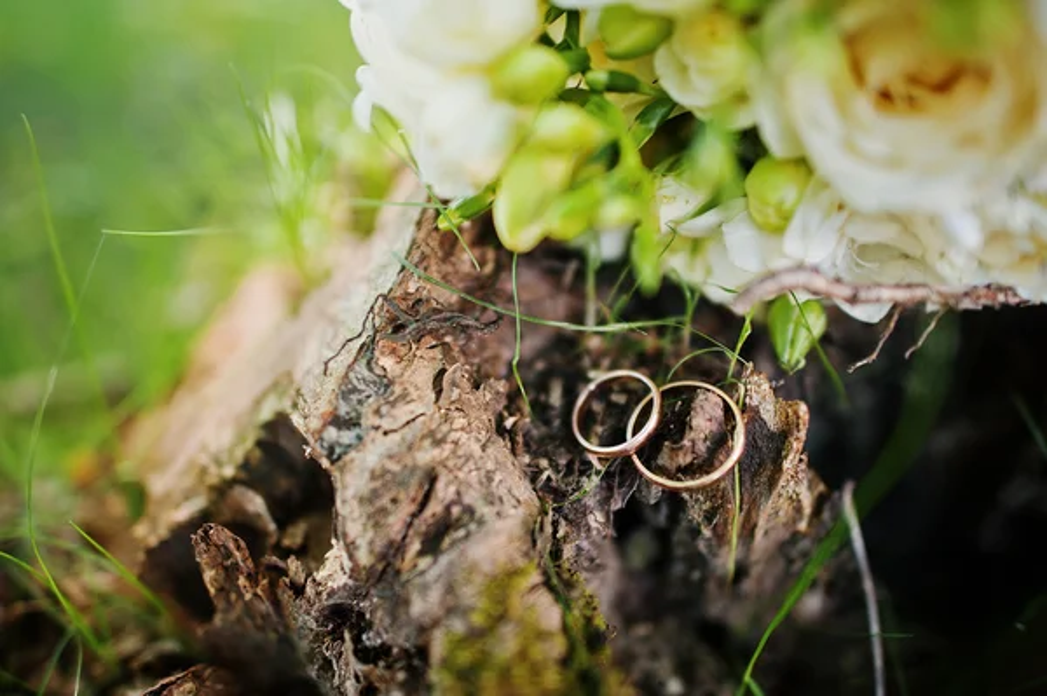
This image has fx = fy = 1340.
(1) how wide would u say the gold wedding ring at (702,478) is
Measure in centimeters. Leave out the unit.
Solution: 2.1
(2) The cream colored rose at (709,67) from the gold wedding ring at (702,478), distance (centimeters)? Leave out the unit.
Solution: 8.4
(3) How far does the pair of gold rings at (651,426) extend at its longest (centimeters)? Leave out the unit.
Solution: 3.5
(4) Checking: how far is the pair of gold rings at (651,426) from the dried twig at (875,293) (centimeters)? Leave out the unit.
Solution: 5.2
